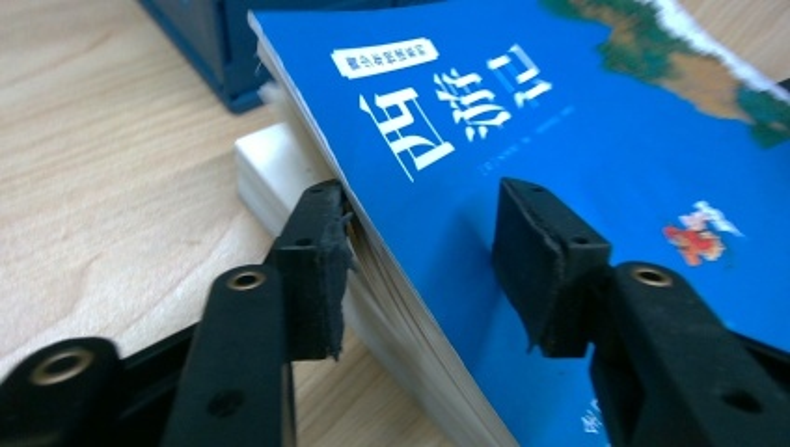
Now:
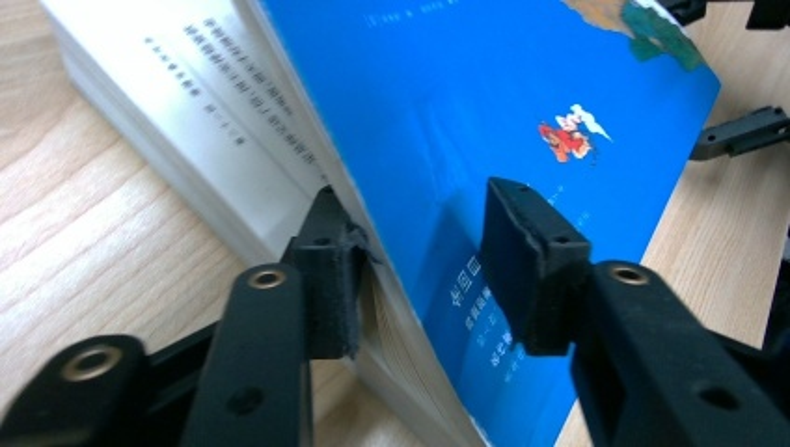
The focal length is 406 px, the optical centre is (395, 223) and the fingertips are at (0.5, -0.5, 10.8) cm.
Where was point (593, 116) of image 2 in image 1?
[721, 212]
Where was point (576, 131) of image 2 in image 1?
[705, 230]
